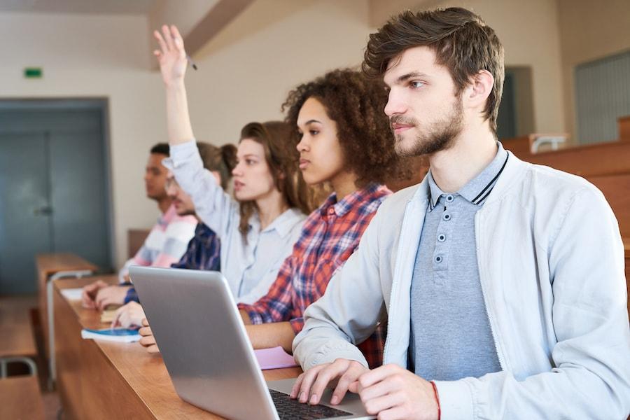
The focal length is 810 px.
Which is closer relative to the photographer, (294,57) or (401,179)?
(401,179)

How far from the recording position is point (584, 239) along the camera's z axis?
3.95ft

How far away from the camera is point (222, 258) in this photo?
2918 millimetres

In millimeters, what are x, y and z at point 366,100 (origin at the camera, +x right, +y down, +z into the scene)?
(142, -301, 2223)

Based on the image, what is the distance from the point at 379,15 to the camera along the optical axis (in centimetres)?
823

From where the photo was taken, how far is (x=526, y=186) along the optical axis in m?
1.33

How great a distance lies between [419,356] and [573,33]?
26.8 ft

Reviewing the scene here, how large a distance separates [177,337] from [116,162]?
279 inches

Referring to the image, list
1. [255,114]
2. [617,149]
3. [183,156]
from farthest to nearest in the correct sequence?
[255,114] > [617,149] > [183,156]

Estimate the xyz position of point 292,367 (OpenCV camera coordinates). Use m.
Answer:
(-0.05, 0.33, 1.69)

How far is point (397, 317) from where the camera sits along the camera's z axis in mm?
1441

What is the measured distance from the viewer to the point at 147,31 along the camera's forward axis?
26.8 ft

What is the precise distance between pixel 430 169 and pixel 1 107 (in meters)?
10.0

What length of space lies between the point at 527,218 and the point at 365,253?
0.40 meters

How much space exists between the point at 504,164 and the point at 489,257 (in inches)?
7.5

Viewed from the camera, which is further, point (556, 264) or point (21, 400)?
point (21, 400)

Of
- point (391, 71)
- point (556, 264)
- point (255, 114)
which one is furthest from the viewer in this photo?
point (255, 114)

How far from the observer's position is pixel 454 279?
1.37m

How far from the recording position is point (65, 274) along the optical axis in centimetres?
486

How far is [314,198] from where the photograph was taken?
2824 millimetres

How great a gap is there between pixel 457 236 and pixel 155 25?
22.8 ft

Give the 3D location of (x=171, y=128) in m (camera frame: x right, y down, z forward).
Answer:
(-0.50, -0.29, 2.83)

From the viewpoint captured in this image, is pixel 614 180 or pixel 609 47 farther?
pixel 609 47
